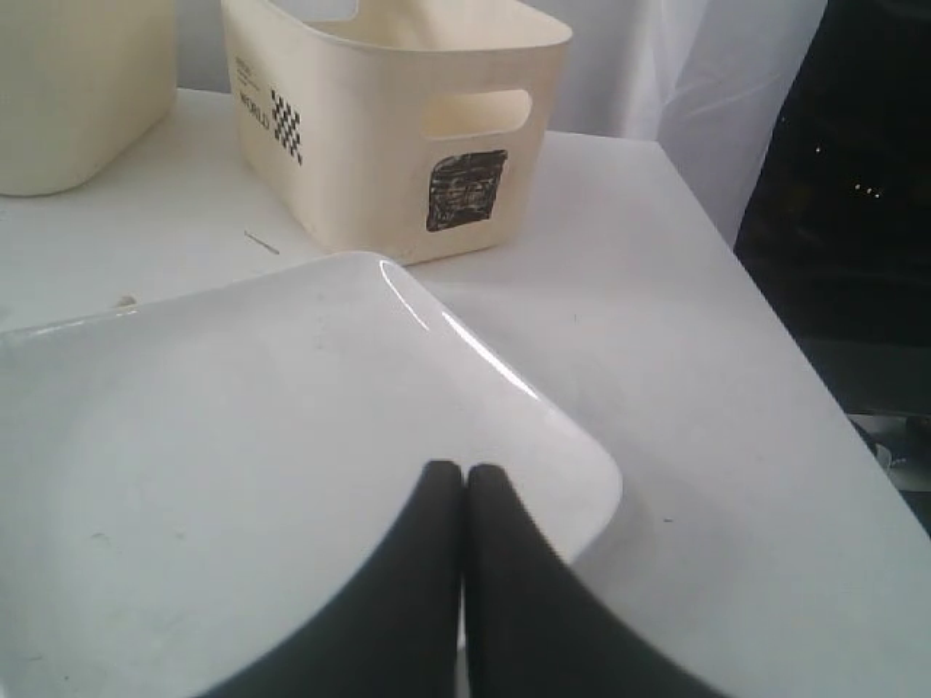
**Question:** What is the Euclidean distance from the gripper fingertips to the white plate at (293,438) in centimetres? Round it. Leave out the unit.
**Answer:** 24

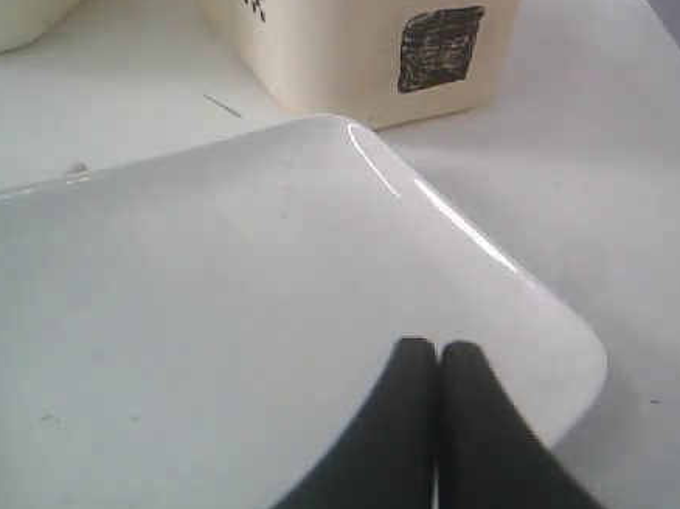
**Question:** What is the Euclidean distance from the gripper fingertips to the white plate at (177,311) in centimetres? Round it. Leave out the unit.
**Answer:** 25

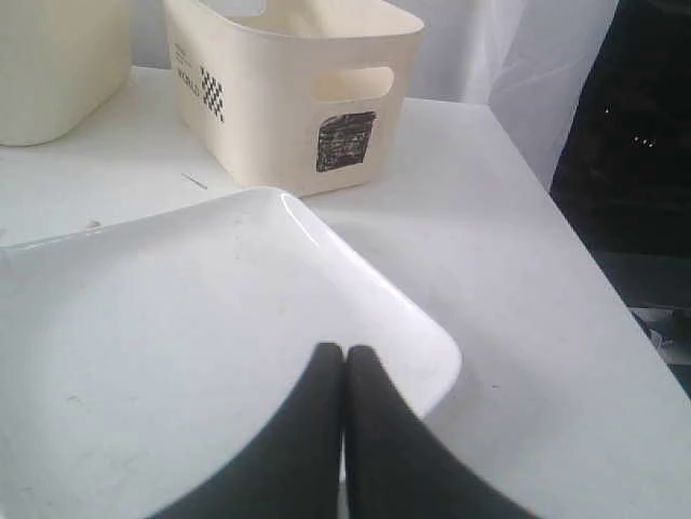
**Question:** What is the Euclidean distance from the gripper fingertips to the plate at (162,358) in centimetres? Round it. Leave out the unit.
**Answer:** 23

